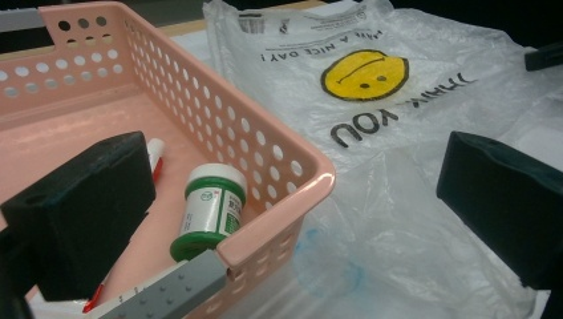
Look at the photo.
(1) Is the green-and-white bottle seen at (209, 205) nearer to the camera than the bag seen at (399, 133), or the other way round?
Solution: The green-and-white bottle.
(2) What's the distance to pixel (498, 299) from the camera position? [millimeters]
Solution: 177 millimeters.
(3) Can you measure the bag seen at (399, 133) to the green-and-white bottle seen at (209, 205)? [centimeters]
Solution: 21.2 centimeters.
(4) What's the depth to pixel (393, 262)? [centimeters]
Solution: 19.2 centimeters.
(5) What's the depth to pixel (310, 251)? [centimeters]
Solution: 19.5 centimeters.
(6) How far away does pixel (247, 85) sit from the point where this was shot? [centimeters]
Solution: 32.9 centimeters.
